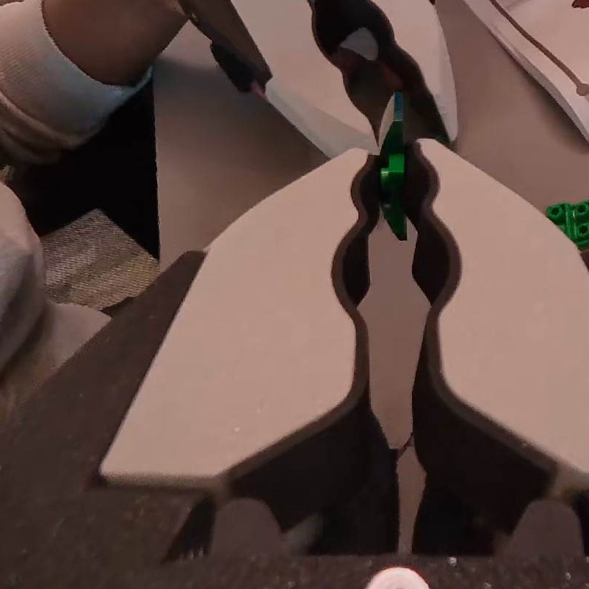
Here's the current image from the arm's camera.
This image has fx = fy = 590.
[request] How far away from the viewer does the surface at 94,434 sit?
1) 2 inches
2) 3 inches
3) 1 inch
[reply] 2) 3 inches
[request] Pick the farther one: the surface at 189,378 or the surface at 334,23.
1) the surface at 189,378
2) the surface at 334,23
[reply] 2) the surface at 334,23
[request] So how far away from us is the surface at 385,231 in this picture?
1) 42 inches
2) 4 inches
3) 19 inches
4) 9 inches
[reply] 4) 9 inches
[request] How far back from the lens is the surface at 109,432?
1) 1 inch
2) 3 inches
[reply] 2) 3 inches
[request] So is the surface at 438,407 further from the camera than 4 inches, would you say?
1) No
2) Yes
[reply] 1) No
[request] Distance, the surface at 179,346 to the surface at 385,231?
1) 4 inches
2) 2 inches
3) 6 inches
[reply] 3) 6 inches
[request] If I drew a straight line from the surface at 334,23 to the surface at 189,378, how long would it be?
1) 21 inches
2) 13 inches
3) 5 inches
4) 8 inches
[reply] 4) 8 inches
[request] Estimate the camera's range to the surface at 179,346.
1) 5 inches
2) 3 inches
3) 2 inches
[reply] 2) 3 inches
